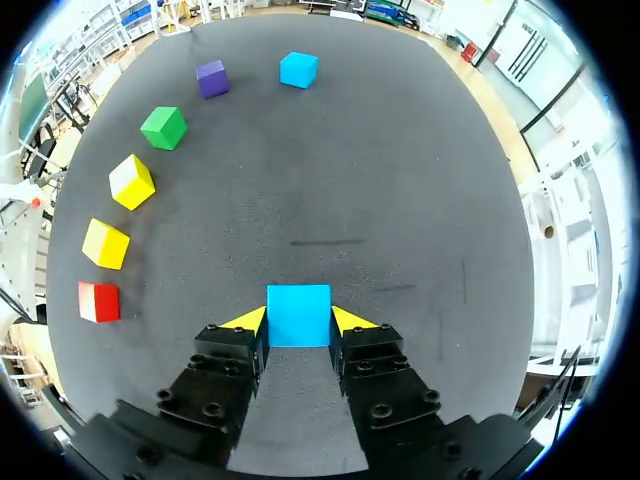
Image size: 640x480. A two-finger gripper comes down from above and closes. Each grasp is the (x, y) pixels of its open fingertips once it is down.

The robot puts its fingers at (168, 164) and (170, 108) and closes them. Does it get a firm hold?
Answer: Yes

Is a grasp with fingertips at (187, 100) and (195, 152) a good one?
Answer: No

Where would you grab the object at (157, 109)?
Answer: [[141, 134], [200, 129]]

